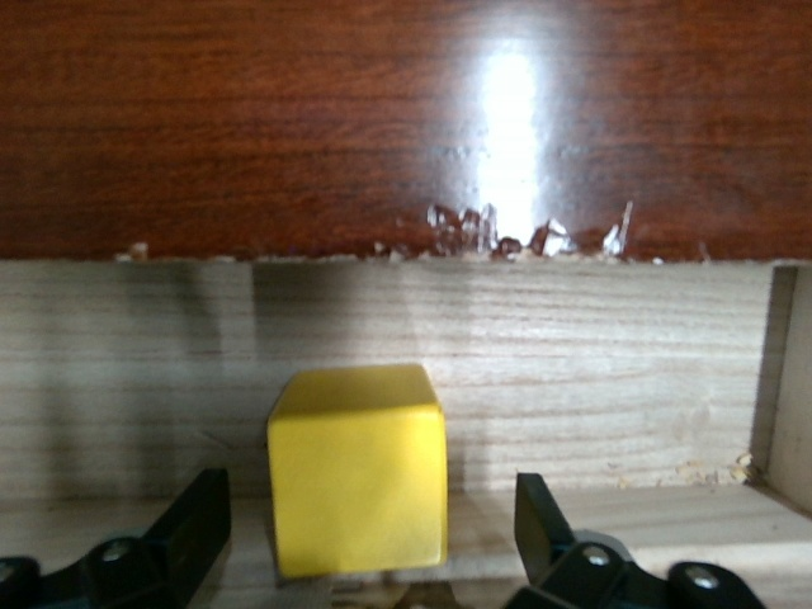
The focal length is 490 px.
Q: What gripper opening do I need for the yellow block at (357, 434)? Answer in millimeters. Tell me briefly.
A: Roughly 48 mm.
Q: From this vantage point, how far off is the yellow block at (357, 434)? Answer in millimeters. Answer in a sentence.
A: That's 135 mm.
